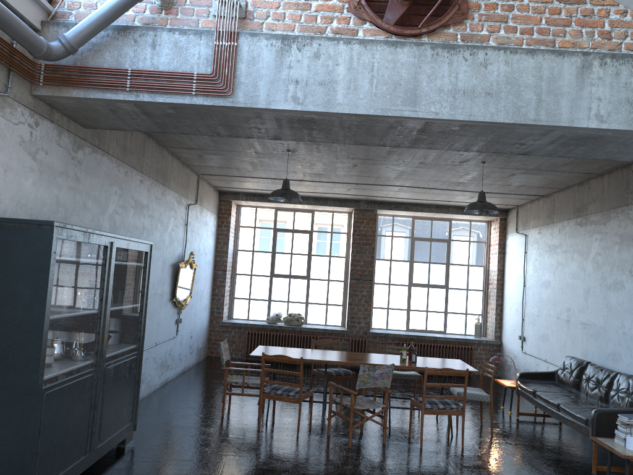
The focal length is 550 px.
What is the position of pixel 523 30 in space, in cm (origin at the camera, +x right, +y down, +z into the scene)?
(183, -183, 484)

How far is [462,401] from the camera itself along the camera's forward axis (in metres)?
9.71

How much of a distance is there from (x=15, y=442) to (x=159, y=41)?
3.41 m

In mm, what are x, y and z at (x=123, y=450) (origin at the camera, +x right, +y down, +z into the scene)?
(-2083, 2304, 5931)

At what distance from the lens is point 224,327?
12.9 meters

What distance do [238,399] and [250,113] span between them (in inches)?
210

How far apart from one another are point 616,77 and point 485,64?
112 cm

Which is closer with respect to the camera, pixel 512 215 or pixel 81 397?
pixel 81 397

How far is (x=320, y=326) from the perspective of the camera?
13.4 meters

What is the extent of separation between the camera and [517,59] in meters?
4.72

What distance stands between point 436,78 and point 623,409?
4.40 metres

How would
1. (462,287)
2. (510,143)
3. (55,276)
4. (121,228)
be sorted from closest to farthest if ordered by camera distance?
(55,276) → (510,143) → (121,228) → (462,287)

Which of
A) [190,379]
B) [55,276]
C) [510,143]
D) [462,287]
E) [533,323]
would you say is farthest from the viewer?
[462,287]

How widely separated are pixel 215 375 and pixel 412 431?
4449mm

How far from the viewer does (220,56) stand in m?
4.77

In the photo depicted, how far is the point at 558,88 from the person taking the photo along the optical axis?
4688 millimetres

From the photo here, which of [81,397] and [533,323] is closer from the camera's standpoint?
[81,397]

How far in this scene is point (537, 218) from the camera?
11.0m

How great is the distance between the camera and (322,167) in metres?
9.41

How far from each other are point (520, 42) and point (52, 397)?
16.1 ft

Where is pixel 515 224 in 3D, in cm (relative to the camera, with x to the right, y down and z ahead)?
(445, -28, 1228)

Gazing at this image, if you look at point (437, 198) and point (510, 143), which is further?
point (437, 198)

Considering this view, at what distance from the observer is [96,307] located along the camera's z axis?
16.7 feet
